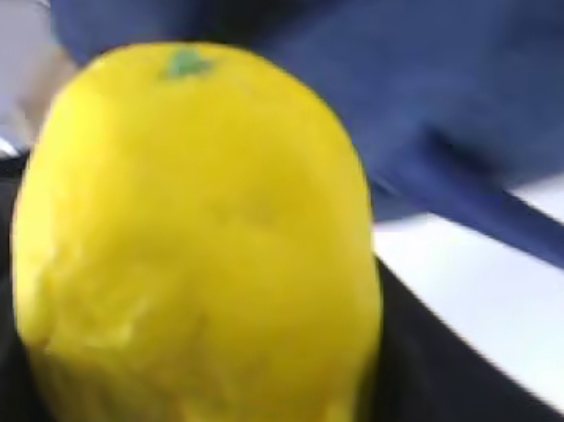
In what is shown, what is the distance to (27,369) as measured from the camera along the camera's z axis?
9.0cm

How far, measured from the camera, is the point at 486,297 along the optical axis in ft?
1.188

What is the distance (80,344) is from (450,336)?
0.043 metres

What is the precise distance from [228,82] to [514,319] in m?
0.294

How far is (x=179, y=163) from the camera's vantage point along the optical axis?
0.264 ft

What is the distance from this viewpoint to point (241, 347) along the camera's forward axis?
0.273 ft

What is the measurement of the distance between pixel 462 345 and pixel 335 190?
23 mm

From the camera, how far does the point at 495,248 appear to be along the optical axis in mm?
356

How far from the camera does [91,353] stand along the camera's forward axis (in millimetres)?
84

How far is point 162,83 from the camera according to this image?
8.5 cm

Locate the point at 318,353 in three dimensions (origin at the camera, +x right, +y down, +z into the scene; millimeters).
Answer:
(4, 15, 87)

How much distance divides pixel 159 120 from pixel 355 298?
3.0 centimetres

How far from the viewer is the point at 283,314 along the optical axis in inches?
3.27

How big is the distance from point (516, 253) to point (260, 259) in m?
0.288

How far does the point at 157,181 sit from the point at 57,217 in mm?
12

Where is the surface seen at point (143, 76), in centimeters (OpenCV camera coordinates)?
(-1.6, -1.5, 8.6)

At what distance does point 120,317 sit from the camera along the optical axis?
0.267 feet

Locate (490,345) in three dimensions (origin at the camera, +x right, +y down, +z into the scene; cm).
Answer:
(9.2, 5.9, 36.2)
